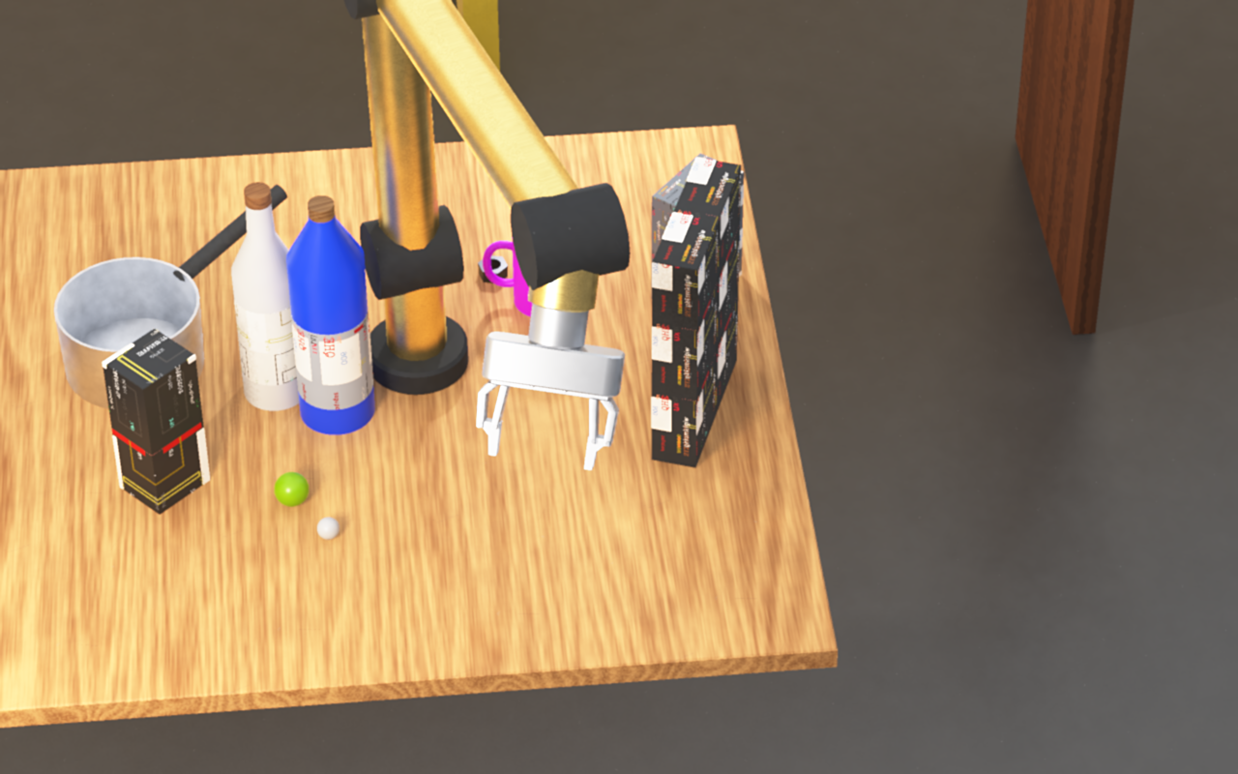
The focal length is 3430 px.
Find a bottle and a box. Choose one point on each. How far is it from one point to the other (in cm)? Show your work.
Bottle: pixel (264, 308), depth: about 392.0 cm
Box: pixel (694, 311), depth: about 379.0 cm
Difference across the image: about 48.9 cm
Depth difference = 392.0 - 379.0 = 13.0 cm
Total distance = sqrt(difference across the image^2 + depth difference^2) = sqrt(48.9^2 + 13.0^2) = 50.6 cm
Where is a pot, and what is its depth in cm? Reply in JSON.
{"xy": [134, 308], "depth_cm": 413.4}
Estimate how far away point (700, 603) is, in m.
3.789
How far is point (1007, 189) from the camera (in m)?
5.485
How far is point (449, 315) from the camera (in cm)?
415.1
